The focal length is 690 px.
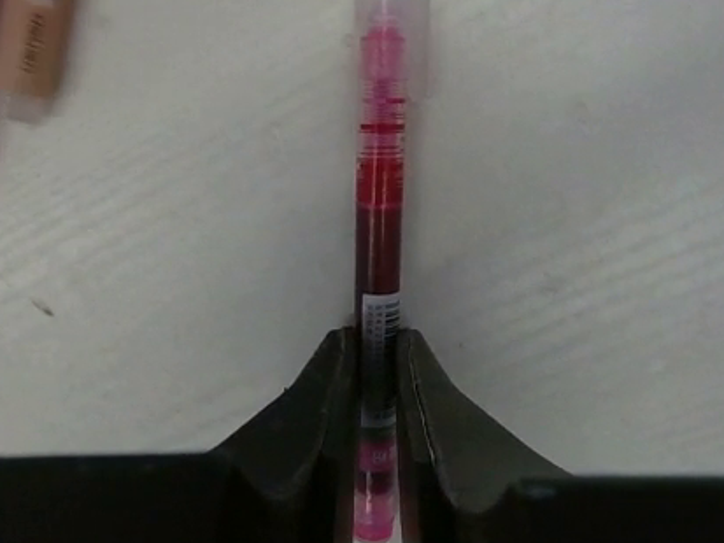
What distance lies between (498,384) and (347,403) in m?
0.057

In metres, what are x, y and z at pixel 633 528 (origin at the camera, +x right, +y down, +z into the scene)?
(0.013, 0.012, 0.033)

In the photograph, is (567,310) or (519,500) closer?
(519,500)

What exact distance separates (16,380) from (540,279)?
12.0 cm

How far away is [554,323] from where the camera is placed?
14.9cm

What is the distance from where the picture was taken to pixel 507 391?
0.154 m

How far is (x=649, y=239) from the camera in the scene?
144 millimetres

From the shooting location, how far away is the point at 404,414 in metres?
0.104

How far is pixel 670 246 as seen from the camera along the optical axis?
0.472 ft

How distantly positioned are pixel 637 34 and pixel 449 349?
7.6 centimetres

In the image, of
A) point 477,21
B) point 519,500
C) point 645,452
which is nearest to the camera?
point 519,500

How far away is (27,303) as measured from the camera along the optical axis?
15.5cm

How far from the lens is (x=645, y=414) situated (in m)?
0.153

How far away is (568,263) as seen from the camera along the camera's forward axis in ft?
0.479

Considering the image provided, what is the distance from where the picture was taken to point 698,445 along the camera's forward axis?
155 millimetres

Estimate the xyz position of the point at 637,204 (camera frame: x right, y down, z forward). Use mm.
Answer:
(58, -14, 142)

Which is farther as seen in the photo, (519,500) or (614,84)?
(614,84)

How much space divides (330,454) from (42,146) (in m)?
0.101

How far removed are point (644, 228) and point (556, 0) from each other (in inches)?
1.98

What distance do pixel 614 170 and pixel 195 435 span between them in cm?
11.0

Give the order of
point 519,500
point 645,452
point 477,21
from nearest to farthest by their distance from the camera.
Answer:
point 519,500 → point 477,21 → point 645,452

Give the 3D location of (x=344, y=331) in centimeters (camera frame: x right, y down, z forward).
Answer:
(-0.4, 1.2, 14.2)

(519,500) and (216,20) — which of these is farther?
(216,20)
